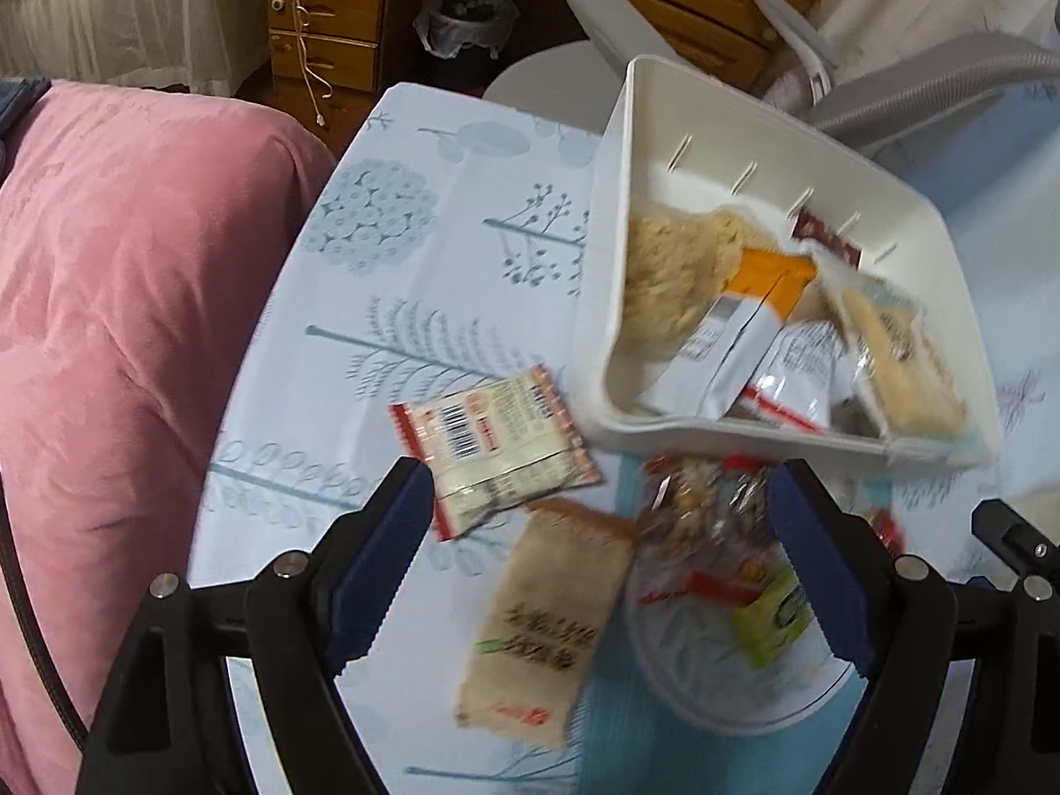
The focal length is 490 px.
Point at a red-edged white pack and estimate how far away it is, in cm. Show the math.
Location: (495, 441)
Edge pixels: (473, 388), (518, 506)
Size in the image = sqrt((518 - 473)^2 + (506 - 388)^2) = 126 px
Actual size ≈ 6.2 cm
Distance from the camera = focal length * actual size / size in the image = 490 * 6.2 / 126 = 24.1 cm
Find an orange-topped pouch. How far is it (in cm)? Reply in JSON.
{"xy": [748, 320], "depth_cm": 25.6}
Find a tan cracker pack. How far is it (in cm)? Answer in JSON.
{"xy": [542, 617], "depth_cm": 20.0}
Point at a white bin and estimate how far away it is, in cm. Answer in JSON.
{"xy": [768, 433], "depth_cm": 20.0}
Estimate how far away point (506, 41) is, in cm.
121.8
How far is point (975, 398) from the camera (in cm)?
29.9
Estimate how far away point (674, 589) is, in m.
0.225
